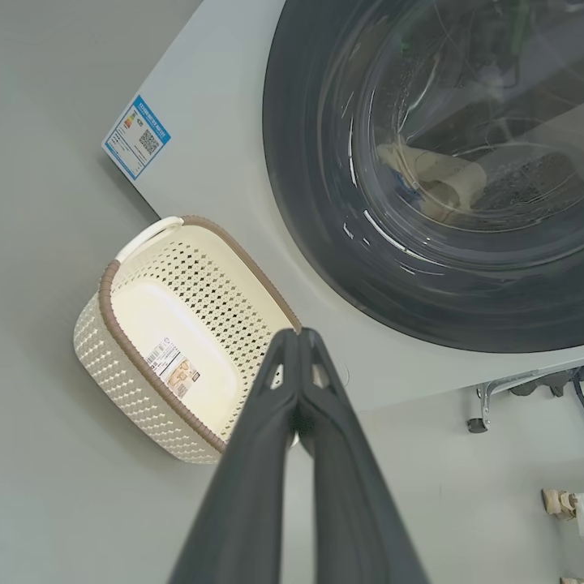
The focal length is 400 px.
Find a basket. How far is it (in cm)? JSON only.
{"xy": [186, 313], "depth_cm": 59.1}
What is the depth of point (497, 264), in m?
0.47
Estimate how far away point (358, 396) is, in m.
0.63
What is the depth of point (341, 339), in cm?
58.5
